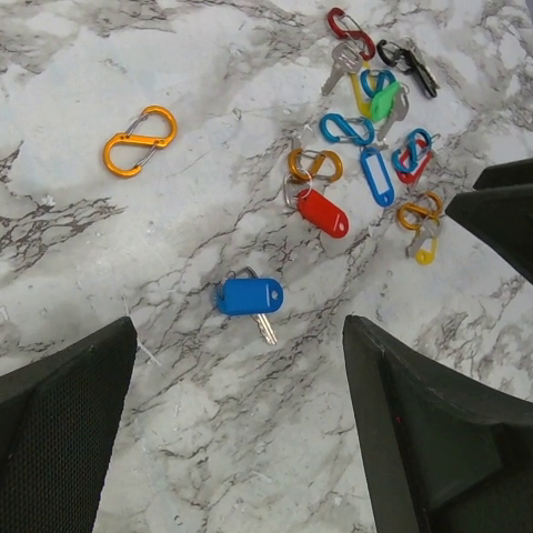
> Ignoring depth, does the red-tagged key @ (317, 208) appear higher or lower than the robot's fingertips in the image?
higher
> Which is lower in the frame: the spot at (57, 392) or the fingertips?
the spot at (57, 392)
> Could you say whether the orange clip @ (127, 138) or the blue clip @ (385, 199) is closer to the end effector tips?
orange clip
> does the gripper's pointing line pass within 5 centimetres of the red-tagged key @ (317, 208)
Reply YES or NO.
NO
